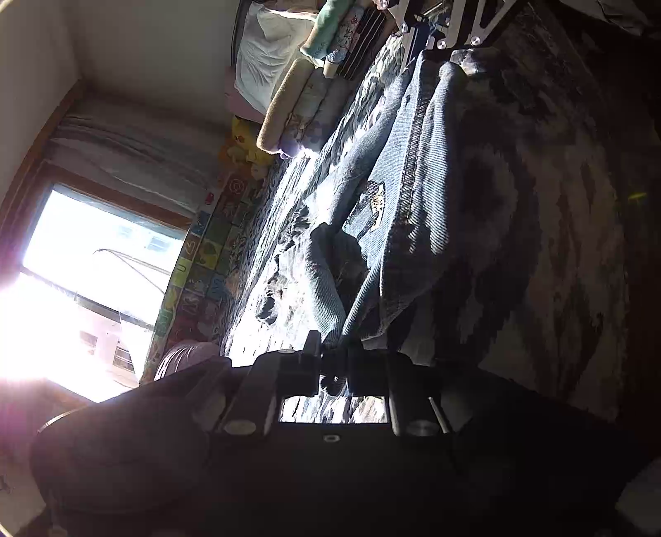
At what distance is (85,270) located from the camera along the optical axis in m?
1.567

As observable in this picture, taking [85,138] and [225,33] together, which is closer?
[225,33]

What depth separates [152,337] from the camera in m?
1.621

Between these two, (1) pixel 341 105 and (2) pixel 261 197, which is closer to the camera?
(1) pixel 341 105

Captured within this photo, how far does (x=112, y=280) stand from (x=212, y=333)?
2.531 ft

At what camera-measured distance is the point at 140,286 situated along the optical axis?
1.665 meters

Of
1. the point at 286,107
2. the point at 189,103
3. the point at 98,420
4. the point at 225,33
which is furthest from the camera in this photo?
the point at 189,103

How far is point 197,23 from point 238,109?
1.923 ft

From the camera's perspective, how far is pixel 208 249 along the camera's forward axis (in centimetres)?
187.4

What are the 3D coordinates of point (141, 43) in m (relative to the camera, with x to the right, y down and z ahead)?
(-1.157, -1.348, 1.220)

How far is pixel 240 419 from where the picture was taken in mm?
61

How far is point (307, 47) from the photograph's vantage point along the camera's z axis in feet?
1.643

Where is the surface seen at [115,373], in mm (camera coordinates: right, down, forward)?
(-1370, 677, 1504)

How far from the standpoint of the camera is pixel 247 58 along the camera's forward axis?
0.984 metres

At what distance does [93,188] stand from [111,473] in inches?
91.44

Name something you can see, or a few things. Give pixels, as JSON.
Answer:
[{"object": "quilted blue bed", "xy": [289, 195]}, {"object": "jeans", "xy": [417, 173]}]

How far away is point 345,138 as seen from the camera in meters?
0.461

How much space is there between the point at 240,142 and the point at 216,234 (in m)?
0.634
